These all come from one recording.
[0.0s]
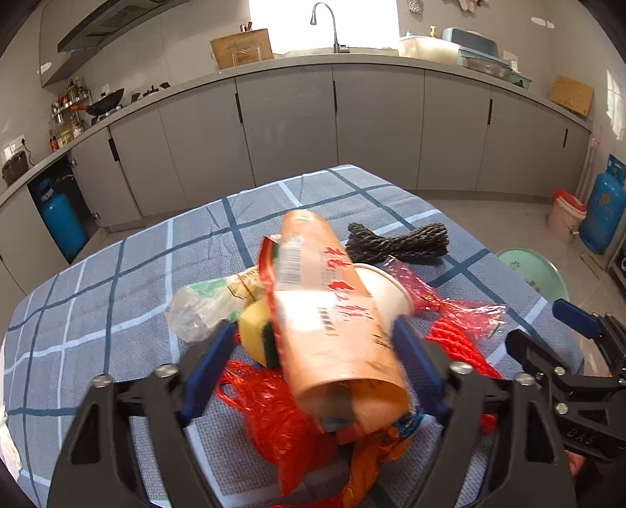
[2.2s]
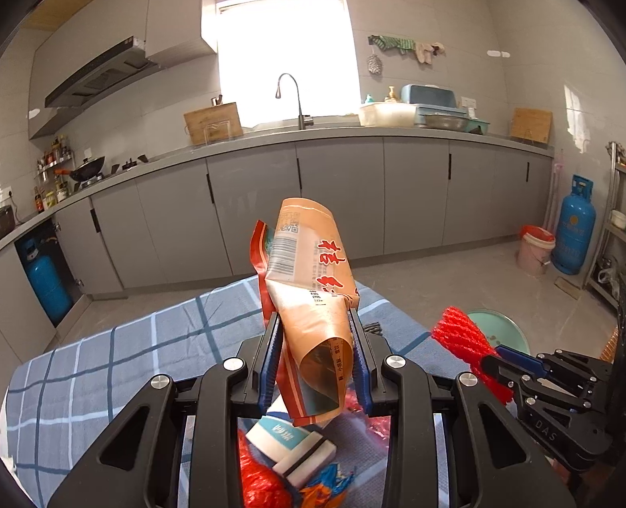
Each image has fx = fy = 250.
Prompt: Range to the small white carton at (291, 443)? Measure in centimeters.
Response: 17.3 centimeters.

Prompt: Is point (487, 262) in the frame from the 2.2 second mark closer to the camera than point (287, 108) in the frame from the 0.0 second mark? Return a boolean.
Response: False

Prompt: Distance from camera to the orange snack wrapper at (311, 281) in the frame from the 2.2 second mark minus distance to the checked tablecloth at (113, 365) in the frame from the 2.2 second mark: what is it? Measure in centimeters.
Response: -15.5 centimeters.

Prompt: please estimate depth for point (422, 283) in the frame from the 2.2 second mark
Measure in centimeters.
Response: 122.7 centimeters.

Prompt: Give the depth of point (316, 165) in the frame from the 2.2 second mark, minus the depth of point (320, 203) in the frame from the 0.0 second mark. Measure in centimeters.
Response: 72.5 centimeters.

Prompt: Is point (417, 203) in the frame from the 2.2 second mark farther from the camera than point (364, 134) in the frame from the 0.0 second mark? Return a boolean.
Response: True

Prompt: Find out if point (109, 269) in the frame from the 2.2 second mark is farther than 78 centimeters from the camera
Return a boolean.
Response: True

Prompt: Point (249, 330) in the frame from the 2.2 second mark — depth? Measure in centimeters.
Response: 37.7 centimeters.

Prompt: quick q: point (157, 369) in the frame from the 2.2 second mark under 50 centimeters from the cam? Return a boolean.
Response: True

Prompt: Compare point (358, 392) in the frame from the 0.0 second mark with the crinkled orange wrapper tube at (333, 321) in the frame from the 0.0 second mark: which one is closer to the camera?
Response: Point (358, 392) in the frame from the 0.0 second mark.

